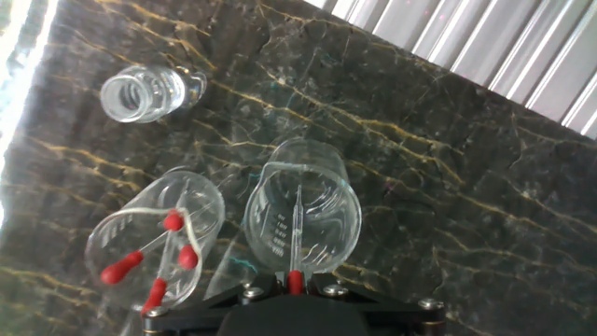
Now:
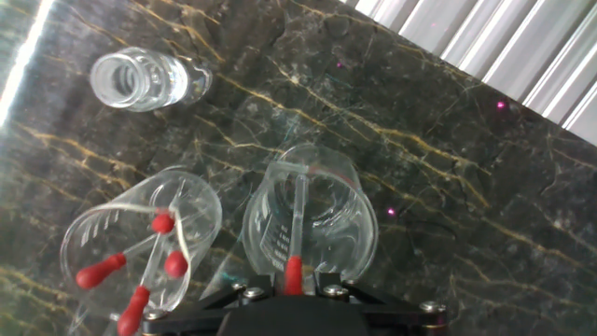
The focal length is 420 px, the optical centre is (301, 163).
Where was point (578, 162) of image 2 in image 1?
[541, 137]
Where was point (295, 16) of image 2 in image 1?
[278, 24]
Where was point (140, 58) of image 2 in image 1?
[141, 75]
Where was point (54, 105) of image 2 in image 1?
[65, 120]
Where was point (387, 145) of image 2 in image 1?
[369, 134]
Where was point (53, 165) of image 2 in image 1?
[68, 174]
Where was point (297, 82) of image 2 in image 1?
[283, 83]
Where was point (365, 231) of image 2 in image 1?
[350, 217]
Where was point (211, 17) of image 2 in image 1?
[202, 30]
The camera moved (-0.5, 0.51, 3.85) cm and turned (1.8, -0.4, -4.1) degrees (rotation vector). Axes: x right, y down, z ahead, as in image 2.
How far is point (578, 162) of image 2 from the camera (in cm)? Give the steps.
Same point in image 1: (541, 137)
Lens distortion: small
Without the rotation = (541, 137) rotated by (-1.8, 0.4, 4.1) degrees = (545, 168)
Parallax in x = 545 − 578 = -33 px
Pixels from centre = 545 − 301 = 244 px
Depth = (focal length × move right − pixels from centre × move ahead) / parallax = (420 × (-0.5) − 244 × 3.85) / (-33) = (-210 − 939.4) / (-33) = -1149.4 / (-33) = 34.8 cm
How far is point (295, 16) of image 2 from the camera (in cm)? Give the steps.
Same point in image 1: (278, 24)
Lens distortion: small
Without the rotation = (278, 24) rotated by (-1.8, 0.4, 4.1) degrees = (291, 37)
Parallax in y = 37 − 16 = 21 px
Pixels from centre = 37 − 163 = -126 px
Depth = (focal length × move down − pixels from centre × move ahead) / parallax = (420 × 0.51 − (-126) × 3.85) / 21 = (214.2 − (-485.1)) / 21 = 699.3 / 21 = 33.3 cm
